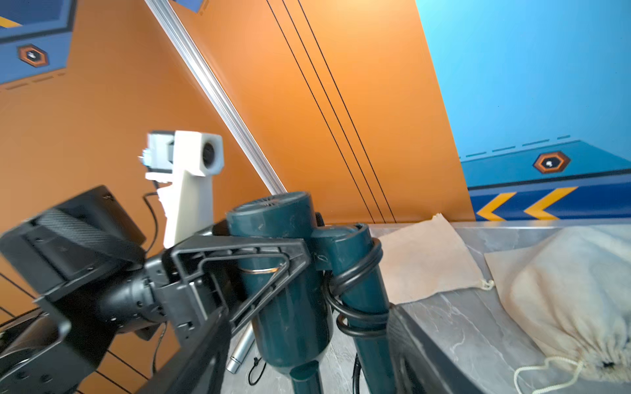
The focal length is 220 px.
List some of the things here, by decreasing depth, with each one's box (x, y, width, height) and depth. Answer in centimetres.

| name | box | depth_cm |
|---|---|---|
| silver cylindrical tube | [145, 0, 142, 194] | 78.0 |
| beige cloth pouch | [379, 213, 114, 91] | 51.5 |

